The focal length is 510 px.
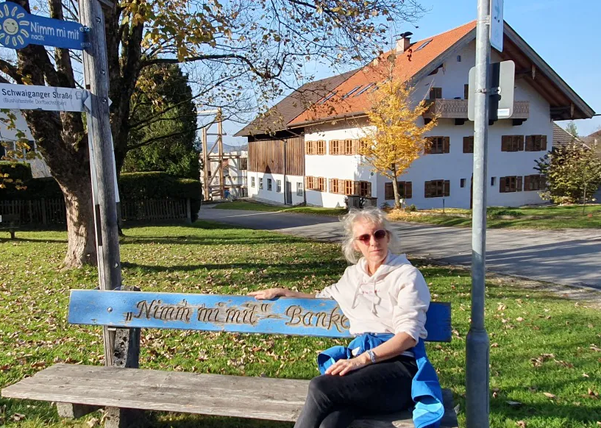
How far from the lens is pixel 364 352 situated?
2935 mm

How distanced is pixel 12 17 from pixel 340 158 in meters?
28.8

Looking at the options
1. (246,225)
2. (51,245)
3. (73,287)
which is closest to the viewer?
(73,287)

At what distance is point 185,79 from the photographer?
24.7 meters

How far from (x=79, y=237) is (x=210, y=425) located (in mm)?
6971

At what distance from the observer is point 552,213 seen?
22.1 metres

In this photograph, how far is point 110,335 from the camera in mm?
3719

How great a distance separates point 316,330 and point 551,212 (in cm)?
2183

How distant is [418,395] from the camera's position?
2764 mm

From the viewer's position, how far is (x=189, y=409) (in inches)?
118

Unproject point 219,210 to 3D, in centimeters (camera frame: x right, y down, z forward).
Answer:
(-577, -23, 3620)

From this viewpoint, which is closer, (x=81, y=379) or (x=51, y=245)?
(x=81, y=379)

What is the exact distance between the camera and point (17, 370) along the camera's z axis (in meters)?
4.67

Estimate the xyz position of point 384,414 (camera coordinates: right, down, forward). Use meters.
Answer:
(0.47, 1.12, 2.88)

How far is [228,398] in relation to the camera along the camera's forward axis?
3.12 meters

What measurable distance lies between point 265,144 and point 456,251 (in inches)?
1236

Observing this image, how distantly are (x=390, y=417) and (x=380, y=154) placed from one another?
23.5 m

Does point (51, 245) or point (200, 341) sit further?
point (51, 245)

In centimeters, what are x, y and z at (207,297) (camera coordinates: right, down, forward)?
(-65, 58, 352)

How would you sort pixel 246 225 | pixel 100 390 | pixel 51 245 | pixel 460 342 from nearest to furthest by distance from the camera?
pixel 100 390, pixel 460 342, pixel 51 245, pixel 246 225

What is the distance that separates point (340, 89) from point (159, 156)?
12.6 meters

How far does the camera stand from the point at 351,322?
3.18 metres

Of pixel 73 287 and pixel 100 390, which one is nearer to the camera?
pixel 100 390
